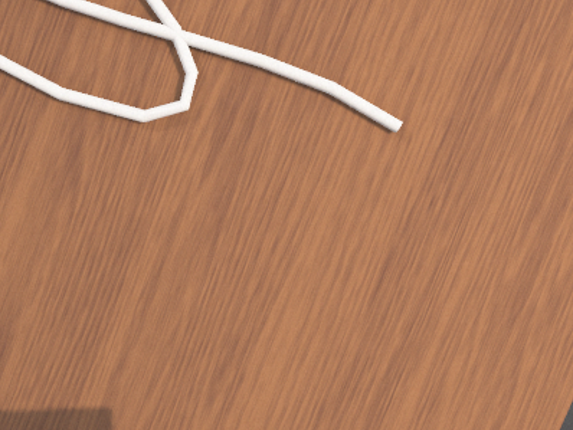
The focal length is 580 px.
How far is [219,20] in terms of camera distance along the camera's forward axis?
0.687 ft

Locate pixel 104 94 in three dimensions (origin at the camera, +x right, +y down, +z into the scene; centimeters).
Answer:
(-6.7, -4.4, 20.7)

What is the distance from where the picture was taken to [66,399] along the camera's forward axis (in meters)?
0.210

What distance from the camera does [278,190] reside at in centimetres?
21.3

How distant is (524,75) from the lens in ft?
0.718

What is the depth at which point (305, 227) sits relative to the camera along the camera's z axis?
214 millimetres

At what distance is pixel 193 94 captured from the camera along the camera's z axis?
0.209m

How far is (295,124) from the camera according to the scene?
0.698 ft

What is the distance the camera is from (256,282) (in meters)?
0.214

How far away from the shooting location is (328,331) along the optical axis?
0.217m
